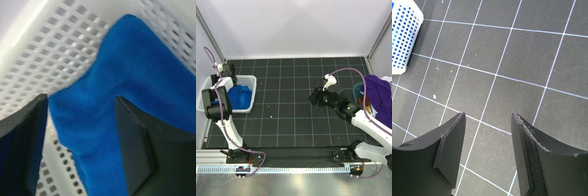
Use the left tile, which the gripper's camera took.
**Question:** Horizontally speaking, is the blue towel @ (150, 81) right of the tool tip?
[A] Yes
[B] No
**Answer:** [A] Yes

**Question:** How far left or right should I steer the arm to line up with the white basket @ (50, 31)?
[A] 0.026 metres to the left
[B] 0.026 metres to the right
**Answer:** [A] 0.026 metres to the left

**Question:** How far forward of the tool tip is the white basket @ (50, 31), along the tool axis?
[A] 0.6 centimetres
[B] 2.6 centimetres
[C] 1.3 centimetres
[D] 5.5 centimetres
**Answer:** [D] 5.5 centimetres

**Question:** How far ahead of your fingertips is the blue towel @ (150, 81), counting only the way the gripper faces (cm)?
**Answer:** 1.4 centimetres.

